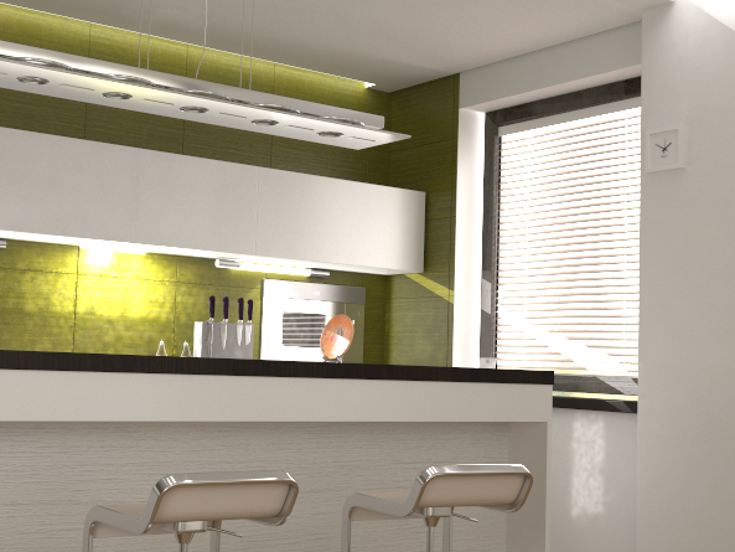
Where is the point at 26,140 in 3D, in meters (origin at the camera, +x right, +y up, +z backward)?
(-1.44, 0.57, -4.56)

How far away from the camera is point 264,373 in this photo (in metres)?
3.49

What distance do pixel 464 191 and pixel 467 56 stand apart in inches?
28.1

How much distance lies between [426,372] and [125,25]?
7.63 ft

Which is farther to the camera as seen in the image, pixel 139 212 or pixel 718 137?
pixel 139 212

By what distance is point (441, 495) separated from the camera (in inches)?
124

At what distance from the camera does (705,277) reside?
4408 millimetres

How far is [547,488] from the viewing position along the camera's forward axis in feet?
14.0

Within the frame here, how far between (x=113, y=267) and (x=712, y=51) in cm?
279

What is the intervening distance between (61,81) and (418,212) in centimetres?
278

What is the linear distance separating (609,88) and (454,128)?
90 centimetres

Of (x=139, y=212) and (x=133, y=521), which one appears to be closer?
(x=133, y=521)

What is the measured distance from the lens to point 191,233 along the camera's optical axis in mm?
5029

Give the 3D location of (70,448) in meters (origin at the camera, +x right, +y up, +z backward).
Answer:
(-0.90, -0.52, -3.29)

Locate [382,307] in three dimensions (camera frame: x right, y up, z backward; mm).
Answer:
(80, -172, -6130)

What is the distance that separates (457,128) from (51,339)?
2344mm

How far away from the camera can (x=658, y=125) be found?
4.64 m

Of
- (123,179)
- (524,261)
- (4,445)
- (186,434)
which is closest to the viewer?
(4,445)

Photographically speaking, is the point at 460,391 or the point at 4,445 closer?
the point at 4,445

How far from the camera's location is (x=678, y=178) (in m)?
4.54

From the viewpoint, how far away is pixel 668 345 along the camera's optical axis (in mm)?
4521

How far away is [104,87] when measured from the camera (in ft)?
11.4

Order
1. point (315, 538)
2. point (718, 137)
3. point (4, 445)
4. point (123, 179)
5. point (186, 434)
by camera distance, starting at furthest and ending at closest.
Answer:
point (123, 179) > point (718, 137) > point (315, 538) > point (186, 434) > point (4, 445)
